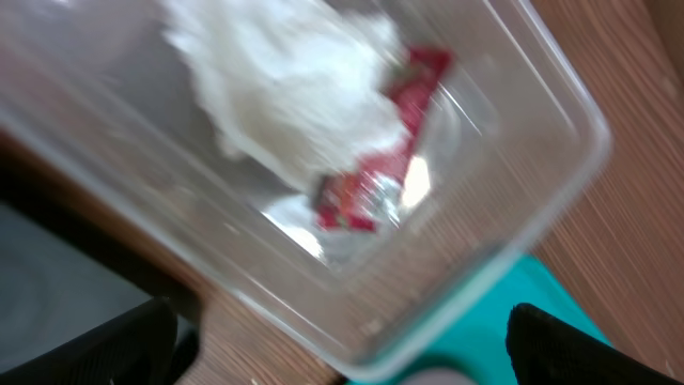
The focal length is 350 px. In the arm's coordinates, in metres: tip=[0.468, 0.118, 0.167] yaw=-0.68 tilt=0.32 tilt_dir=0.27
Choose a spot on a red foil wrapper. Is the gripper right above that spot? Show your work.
Red foil wrapper: pixel (359, 194)
Spot straight below the gripper: (299, 194)
Offset right in the image ≈ 0.040 m
Offset up in the image ≈ 0.003 m
Image right, in the arm's axes = (cos(yaw), sin(yaw)) = (cos(-0.68), sin(-0.68)) = (0.778, -0.629)
Image up, in the arm's axes = (-sin(yaw), cos(yaw)) = (0.629, 0.778)
Move = offset right × image right + offset up × image up = 0.040 × (0.778, -0.629) + 0.003 × (0.629, 0.778) = (0.033, -0.023) m
Target = tip + move = (0.468, 0.118) + (0.033, -0.023) = (0.501, 0.095) m
Distance to move = √(0.033² + (-0.023)²) = 0.040 m
Lined up (within 0.02 m)? 0.040 ≥ 0.02, so no
